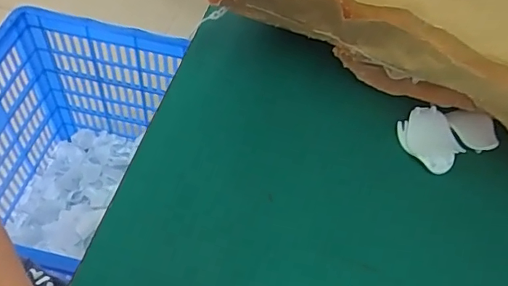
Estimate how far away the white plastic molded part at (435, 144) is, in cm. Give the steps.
Edge pixels: (398, 121), (448, 171)
True span: about 5.5 cm
Apparent span = sqrt((448 - 398)^2 + (171 - 121)^2) = 71 px
Focal length: about 480 px
Depth = focal length * true span / apparent span = 480 * 5.5 / 71 = 37.2 cm
